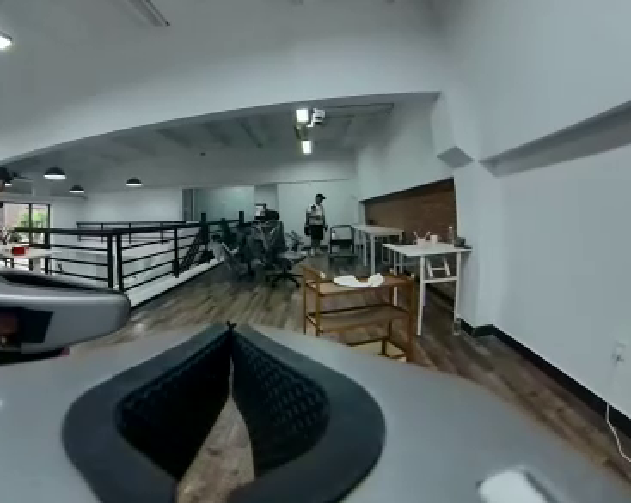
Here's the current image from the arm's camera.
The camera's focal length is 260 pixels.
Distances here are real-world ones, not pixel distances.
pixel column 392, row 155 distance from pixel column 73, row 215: 6.30 meters
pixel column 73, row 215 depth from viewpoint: 3.75 meters
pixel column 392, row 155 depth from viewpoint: 4.28 meters
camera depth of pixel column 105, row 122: 2.00 meters
